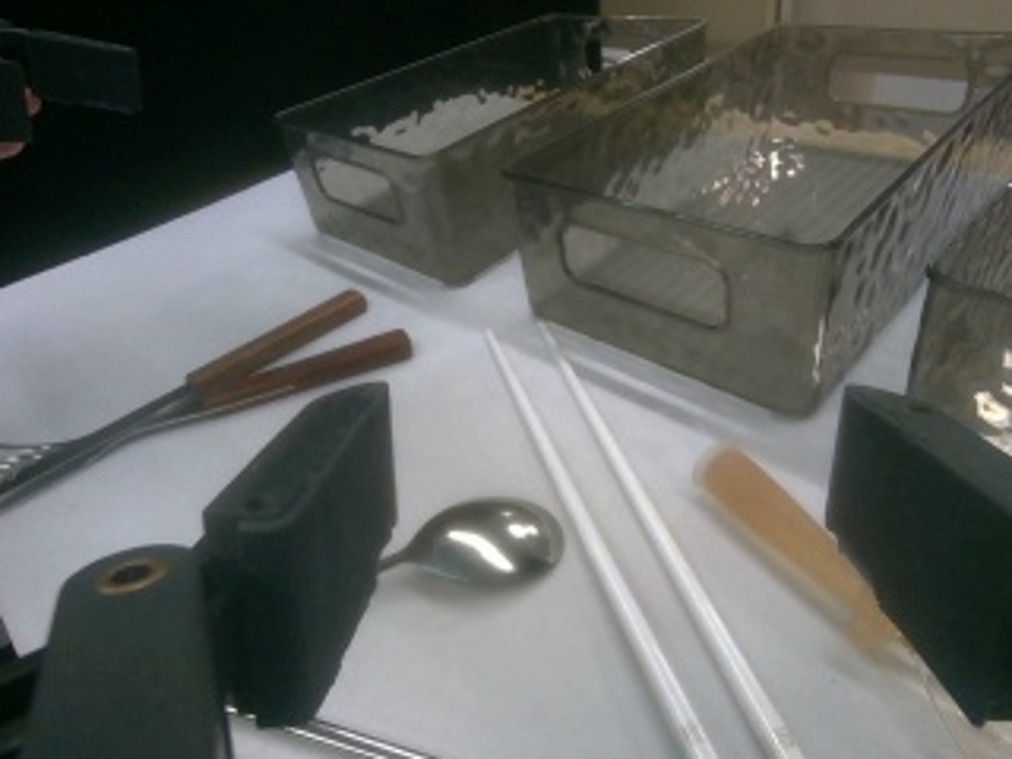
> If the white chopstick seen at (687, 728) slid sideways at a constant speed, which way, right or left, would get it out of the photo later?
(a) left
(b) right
a
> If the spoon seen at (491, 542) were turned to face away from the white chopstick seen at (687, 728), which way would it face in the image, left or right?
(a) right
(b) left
b
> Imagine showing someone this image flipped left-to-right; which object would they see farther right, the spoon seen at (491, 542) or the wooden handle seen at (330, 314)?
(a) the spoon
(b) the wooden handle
b
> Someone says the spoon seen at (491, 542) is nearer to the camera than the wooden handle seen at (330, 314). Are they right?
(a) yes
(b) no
a
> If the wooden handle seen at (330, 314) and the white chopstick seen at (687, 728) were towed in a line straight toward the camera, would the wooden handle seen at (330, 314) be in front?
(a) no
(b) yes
a
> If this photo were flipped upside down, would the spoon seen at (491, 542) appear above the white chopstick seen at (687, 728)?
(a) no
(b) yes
a
